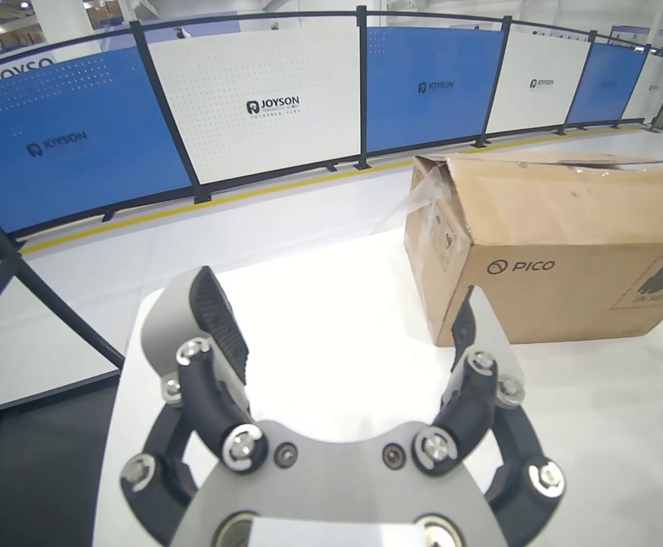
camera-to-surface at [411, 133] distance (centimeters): 248
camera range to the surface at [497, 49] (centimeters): 216
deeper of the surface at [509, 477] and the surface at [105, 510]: surface at [105, 510]
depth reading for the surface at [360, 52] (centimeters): 191
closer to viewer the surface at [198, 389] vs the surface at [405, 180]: surface at [198, 389]
